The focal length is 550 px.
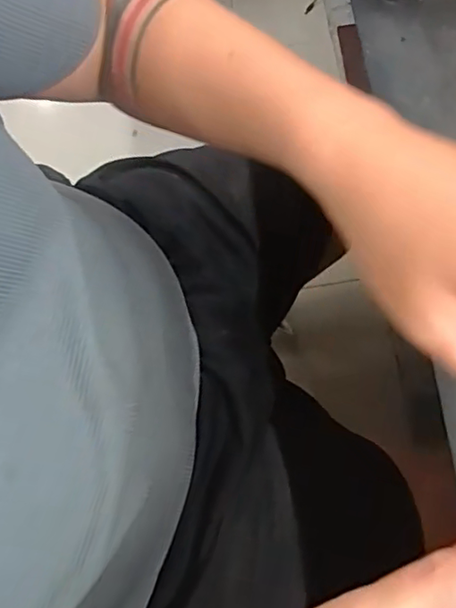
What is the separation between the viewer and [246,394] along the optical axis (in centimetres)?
52.0

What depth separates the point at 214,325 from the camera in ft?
1.72

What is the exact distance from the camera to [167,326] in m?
0.45

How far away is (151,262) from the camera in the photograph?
0.46 m

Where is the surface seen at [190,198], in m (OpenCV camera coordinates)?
(-0.034, -0.112, 0.562)

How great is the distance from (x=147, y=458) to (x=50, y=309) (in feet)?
0.41

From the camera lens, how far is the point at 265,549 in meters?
0.48

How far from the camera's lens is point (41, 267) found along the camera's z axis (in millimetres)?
339

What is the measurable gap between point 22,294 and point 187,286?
20.2 cm

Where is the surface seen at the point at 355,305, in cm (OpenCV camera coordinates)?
(24.9, -0.5, 105.5)

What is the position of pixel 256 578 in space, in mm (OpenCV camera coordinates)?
(30, 191, 472)

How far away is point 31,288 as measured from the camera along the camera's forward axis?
0.34m

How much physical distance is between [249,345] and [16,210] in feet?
0.89

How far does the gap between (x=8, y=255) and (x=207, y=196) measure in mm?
275

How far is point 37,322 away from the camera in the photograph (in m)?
0.34

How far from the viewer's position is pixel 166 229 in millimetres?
539
